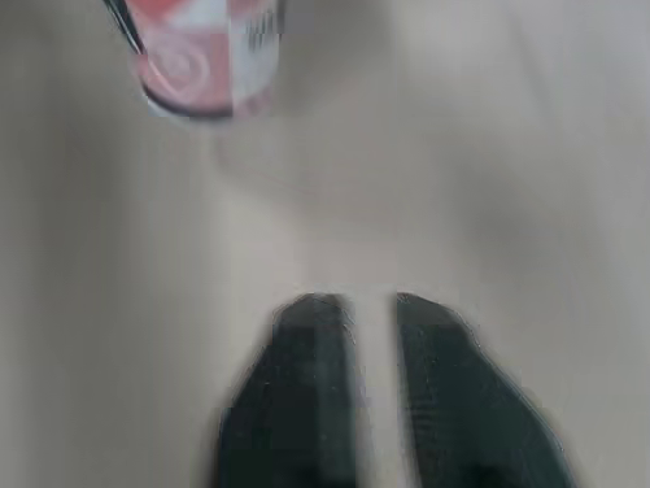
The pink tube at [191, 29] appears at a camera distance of 18.4 cm.
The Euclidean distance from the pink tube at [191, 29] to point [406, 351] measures 15.5 cm.
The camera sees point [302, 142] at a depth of 25.5 cm.
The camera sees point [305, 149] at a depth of 25.3 cm.
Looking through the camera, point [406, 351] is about 7.4 cm away.
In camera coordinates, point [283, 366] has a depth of 6.8 cm.
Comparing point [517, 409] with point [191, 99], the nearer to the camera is point [517, 409].
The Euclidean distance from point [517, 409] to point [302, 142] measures 20.6 cm.
